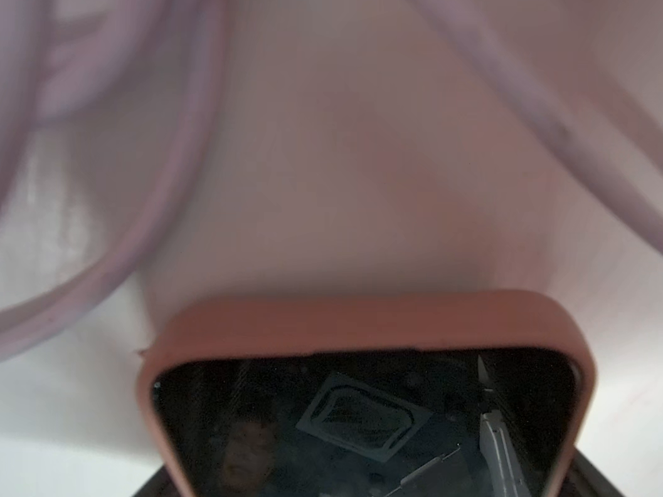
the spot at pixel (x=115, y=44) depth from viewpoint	48 mm
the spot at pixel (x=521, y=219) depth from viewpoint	67 mm
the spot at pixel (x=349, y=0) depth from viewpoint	48 mm
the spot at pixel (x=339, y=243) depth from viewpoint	66 mm
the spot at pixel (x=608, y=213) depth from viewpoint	67 mm
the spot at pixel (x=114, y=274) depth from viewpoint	66 mm
